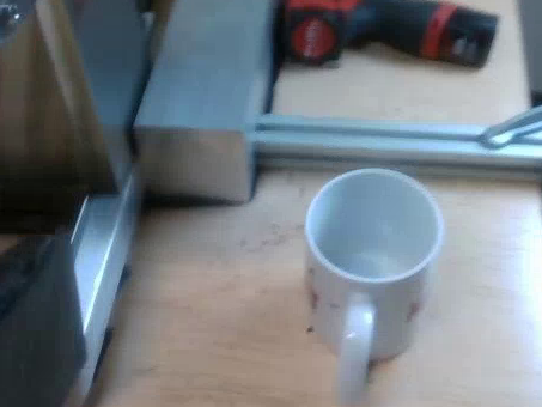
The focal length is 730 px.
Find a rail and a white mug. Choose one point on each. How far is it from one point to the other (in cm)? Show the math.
Rail: at (413, 140), depth: about 56.9 cm
White mug: at (373, 245), depth: about 48.9 cm
Difference across the image: about 7.9 cm
Depth difference = 56.9 - 48.9 = 8.0 cm
Total distance = sqrt(difference across the image^2 + depth difference^2) = sqrt(7.9^2 + 8.0^2) = 11.2 cm
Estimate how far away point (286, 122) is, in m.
0.580
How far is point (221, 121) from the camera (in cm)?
50.8
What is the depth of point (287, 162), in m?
0.579
